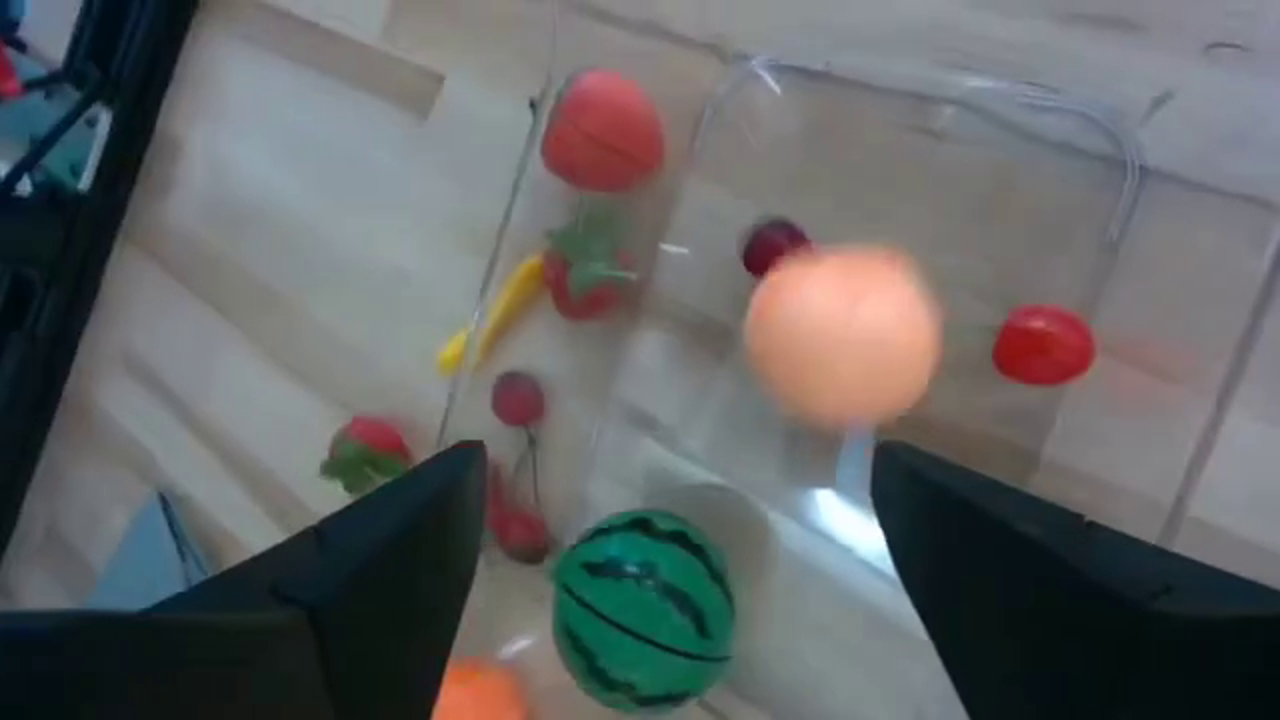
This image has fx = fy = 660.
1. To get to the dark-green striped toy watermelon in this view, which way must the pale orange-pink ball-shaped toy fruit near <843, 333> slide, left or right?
left
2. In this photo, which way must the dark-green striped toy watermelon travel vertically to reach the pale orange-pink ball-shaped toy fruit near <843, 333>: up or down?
up
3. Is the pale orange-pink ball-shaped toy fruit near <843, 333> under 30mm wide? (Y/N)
N
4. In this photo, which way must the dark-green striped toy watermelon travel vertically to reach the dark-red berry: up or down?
up
